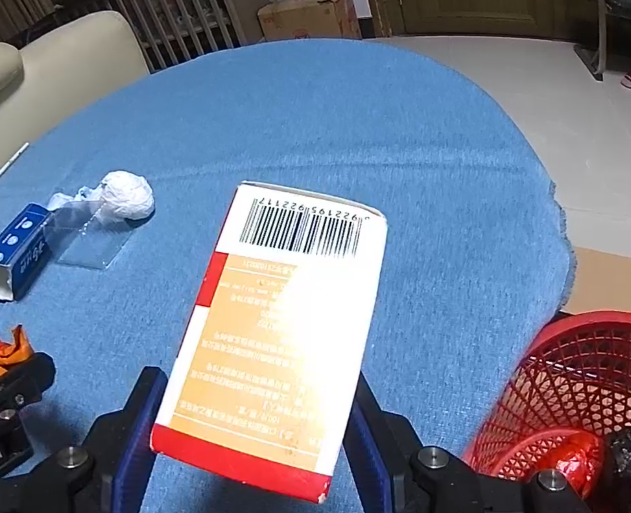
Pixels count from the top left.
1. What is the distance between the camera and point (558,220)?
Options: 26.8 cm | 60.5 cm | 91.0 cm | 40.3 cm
26.8 cm
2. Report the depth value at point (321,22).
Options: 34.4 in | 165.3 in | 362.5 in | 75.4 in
75.4 in
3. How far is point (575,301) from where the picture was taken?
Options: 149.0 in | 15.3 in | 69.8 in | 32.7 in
15.3 in
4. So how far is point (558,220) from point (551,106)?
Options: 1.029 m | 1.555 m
1.555 m
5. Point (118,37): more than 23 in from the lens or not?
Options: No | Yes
Yes
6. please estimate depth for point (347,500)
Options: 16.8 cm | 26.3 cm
16.8 cm
